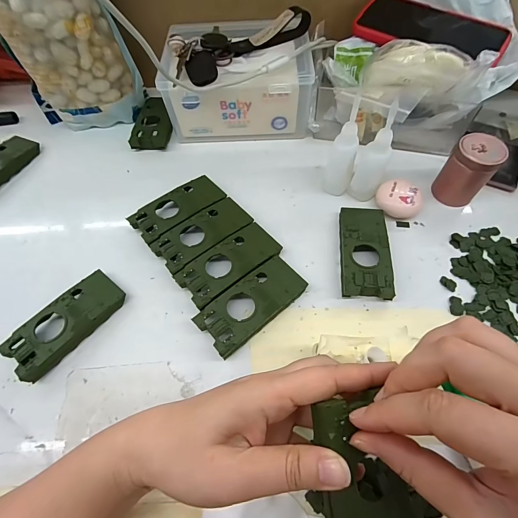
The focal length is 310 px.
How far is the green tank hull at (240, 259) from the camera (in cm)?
31.8
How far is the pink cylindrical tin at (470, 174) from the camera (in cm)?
33.2
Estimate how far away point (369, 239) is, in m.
0.308
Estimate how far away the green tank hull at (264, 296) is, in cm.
29.6
